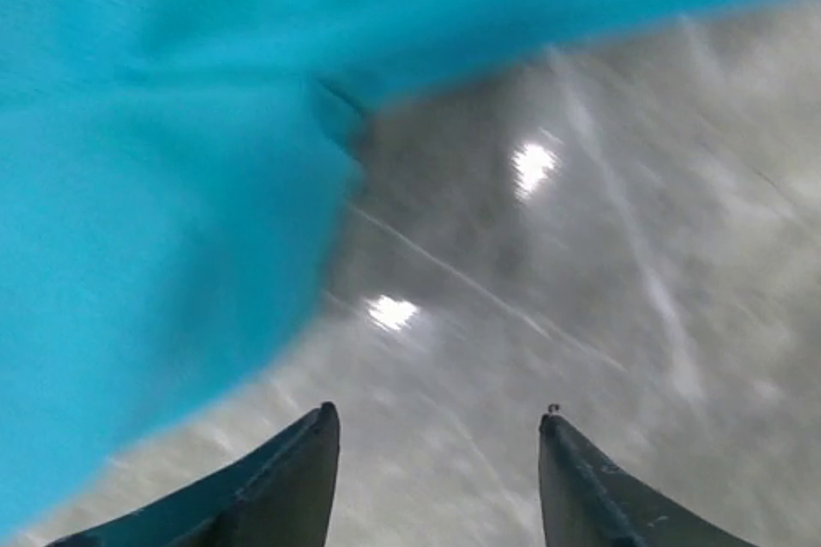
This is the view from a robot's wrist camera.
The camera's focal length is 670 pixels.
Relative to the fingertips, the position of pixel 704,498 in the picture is lower.
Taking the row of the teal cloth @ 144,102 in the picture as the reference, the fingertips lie below it.
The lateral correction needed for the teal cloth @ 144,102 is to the left.
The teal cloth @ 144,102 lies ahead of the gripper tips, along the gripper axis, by 5 cm.
